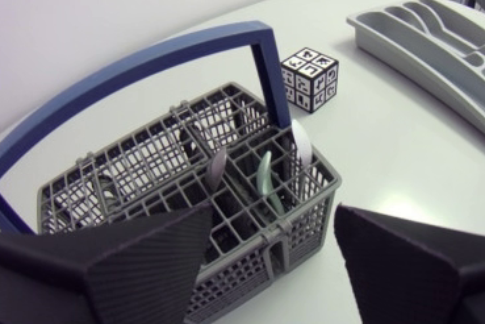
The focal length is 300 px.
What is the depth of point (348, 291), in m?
0.248
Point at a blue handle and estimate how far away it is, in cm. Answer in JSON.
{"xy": [196, 45], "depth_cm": 14.7}
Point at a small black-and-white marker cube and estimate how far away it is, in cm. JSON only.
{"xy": [309, 67], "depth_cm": 39.0}
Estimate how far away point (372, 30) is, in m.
0.461
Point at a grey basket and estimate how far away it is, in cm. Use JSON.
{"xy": [268, 241], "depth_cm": 16.9}
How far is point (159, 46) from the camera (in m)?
0.145
